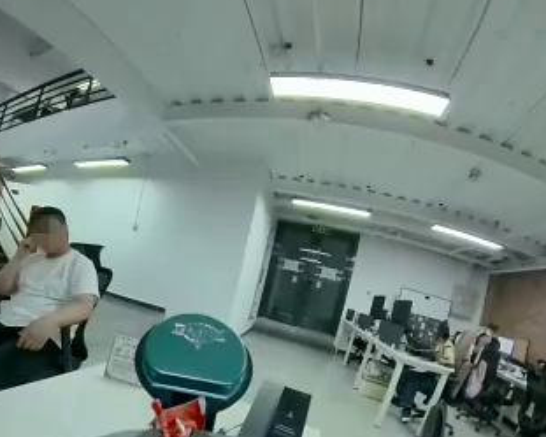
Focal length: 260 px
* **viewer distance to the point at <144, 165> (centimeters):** 430.5
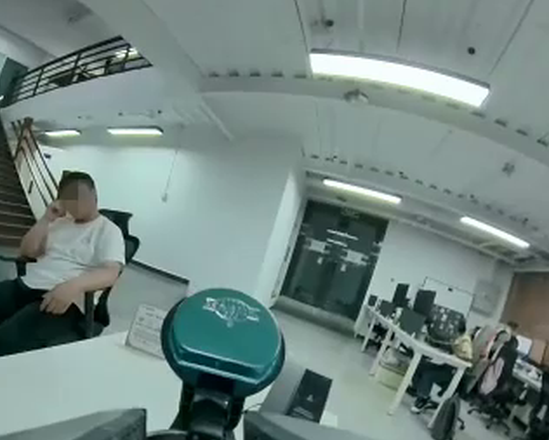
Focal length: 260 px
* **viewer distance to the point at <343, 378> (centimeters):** 286.9
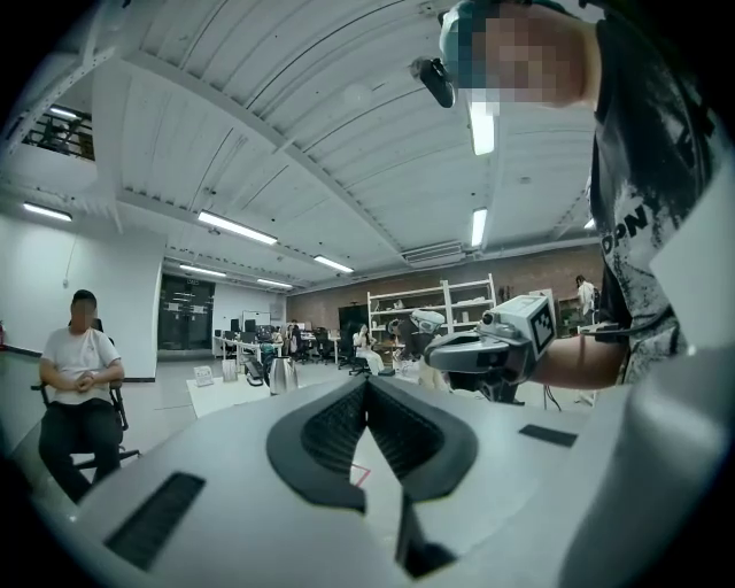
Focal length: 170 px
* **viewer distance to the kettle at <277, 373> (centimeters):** 79.5
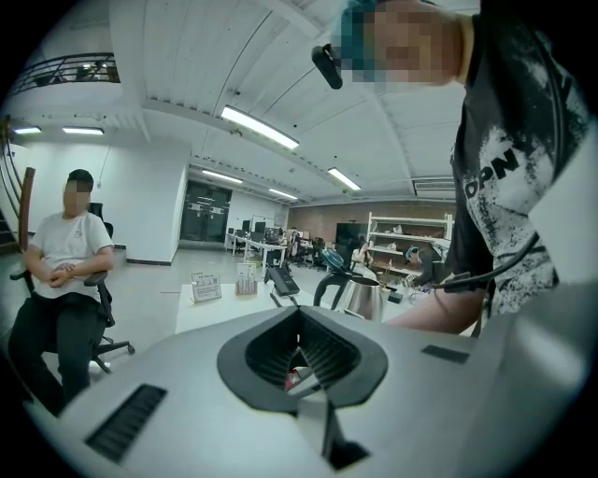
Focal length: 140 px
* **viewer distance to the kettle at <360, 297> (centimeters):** 33.4
